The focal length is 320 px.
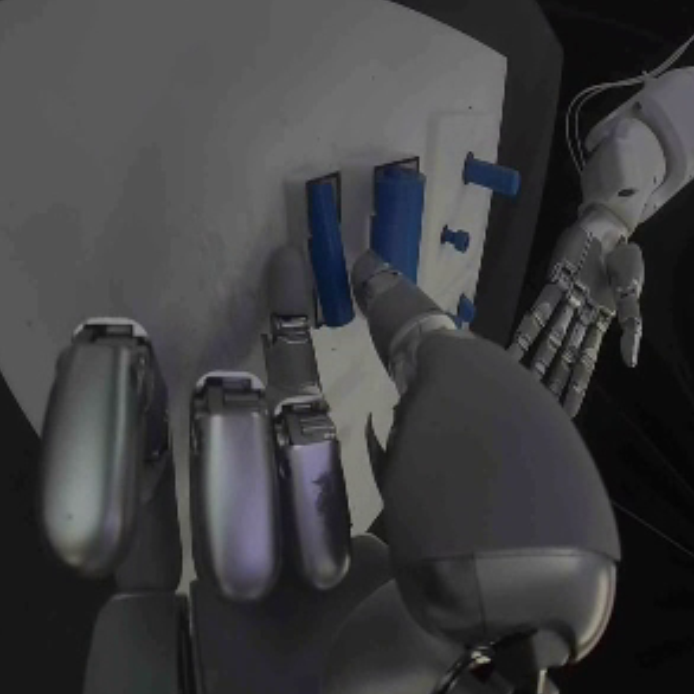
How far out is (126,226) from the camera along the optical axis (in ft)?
0.287

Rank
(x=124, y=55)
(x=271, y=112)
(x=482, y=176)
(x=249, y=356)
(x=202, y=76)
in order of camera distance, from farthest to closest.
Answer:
(x=482, y=176) → (x=249, y=356) → (x=271, y=112) → (x=202, y=76) → (x=124, y=55)

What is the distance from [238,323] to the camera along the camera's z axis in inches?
5.34

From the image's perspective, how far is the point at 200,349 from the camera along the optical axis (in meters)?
0.125

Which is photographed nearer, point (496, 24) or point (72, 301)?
point (72, 301)

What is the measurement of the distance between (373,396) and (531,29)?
441mm

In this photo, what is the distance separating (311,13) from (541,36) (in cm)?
46.1

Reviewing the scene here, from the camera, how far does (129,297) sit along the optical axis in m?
0.095

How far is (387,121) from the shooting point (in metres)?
0.163

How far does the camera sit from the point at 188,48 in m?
0.081

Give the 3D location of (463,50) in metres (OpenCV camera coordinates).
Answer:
(0.089, -0.185, 0.198)

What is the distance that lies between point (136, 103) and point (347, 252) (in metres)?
0.120

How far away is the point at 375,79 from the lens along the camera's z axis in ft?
0.479

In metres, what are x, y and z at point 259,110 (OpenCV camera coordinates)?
(-0.034, -0.074, 0.109)

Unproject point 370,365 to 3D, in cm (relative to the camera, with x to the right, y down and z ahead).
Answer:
(1.7, 1.1, 22.5)

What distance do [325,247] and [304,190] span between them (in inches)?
0.95

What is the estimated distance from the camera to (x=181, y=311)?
0.372ft

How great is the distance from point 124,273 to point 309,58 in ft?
0.332

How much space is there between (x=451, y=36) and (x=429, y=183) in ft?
0.304

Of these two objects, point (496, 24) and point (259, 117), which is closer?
point (259, 117)

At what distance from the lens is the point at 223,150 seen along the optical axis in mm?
105

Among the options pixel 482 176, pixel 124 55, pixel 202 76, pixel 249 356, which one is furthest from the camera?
pixel 482 176

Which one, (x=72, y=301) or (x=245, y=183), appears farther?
(x=245, y=183)
